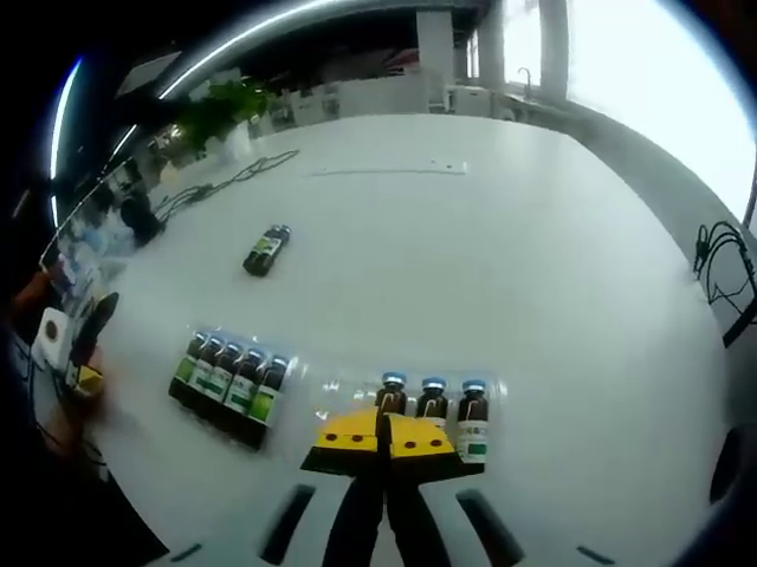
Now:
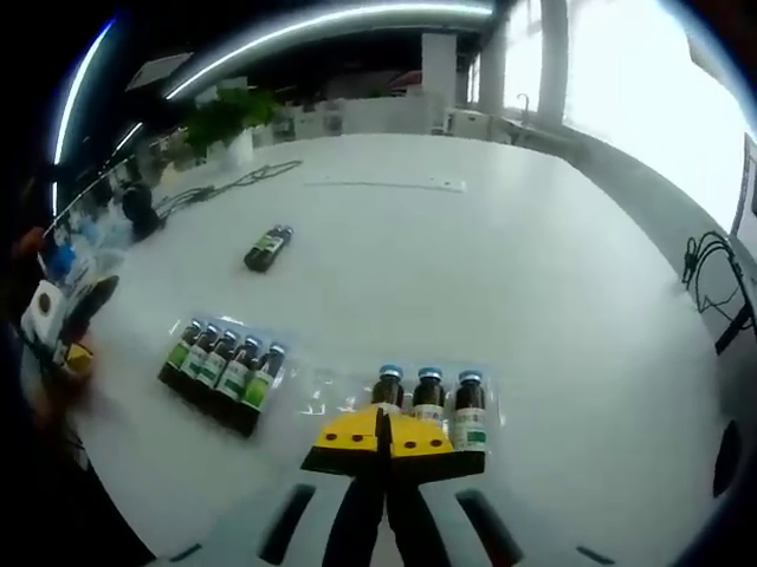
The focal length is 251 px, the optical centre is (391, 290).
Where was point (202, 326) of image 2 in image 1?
[206, 339]
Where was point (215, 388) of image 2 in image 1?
[223, 403]
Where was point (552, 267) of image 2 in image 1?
[562, 257]
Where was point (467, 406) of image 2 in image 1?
[469, 419]
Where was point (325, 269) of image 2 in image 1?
[325, 270]
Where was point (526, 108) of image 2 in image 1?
[529, 82]
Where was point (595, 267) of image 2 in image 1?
[606, 255]
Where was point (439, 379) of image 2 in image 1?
[442, 390]
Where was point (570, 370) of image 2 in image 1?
[577, 372]
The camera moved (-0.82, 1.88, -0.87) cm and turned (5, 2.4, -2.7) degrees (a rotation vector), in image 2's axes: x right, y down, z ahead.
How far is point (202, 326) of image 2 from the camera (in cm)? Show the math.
Same point in image 1: (206, 339)
Lens distortion: too large to triangulate
Depth by eye: about 17.2 cm
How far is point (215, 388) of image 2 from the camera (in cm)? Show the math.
Same point in image 1: (223, 403)
Lens distortion: too large to triangulate
Depth by eye: about 13.2 cm
